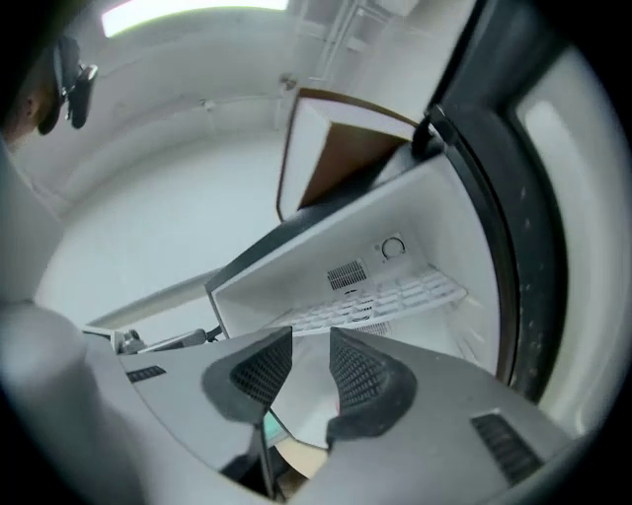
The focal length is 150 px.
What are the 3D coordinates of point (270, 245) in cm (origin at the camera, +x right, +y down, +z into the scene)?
(-4.9, -1.2, 15.8)

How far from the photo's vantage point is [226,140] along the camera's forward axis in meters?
1.338

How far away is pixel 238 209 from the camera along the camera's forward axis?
4.035 feet

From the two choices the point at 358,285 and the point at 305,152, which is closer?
the point at 305,152

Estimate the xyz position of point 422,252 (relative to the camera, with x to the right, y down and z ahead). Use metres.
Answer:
(0.207, -0.007, 0.250)

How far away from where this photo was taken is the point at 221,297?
25.5 centimetres

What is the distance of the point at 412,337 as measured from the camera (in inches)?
11.05

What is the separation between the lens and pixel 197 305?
1031 millimetres

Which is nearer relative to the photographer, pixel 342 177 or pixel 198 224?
pixel 342 177

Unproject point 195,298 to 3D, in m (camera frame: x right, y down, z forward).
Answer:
(-1.011, 0.361, 1.032)

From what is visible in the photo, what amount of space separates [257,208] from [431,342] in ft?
4.738

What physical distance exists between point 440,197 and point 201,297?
4.860ft

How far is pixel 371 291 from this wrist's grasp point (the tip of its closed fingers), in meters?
0.203

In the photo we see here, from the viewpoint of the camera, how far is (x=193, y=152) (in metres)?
1.189

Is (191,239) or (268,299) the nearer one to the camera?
(268,299)

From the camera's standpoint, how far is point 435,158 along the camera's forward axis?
77 mm

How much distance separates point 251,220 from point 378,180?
4.344ft

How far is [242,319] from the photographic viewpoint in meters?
0.273

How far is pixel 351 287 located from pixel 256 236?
1097mm

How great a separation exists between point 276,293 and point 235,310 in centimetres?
12.2

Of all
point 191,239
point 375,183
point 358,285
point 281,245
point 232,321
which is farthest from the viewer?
point 191,239

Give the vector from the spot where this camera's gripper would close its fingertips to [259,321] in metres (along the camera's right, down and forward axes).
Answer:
(-0.117, 0.093, 0.198)

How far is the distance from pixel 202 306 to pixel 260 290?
113.9 centimetres

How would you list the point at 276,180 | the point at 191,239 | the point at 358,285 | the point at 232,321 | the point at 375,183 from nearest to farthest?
the point at 375,183 → the point at 232,321 → the point at 358,285 → the point at 191,239 → the point at 276,180

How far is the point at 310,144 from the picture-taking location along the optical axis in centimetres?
7.7

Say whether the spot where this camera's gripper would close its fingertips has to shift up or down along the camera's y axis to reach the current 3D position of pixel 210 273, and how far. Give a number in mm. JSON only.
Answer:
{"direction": "down", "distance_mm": 95}

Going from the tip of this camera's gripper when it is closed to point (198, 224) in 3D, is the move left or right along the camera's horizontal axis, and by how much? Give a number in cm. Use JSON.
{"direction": "left", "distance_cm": 100.8}
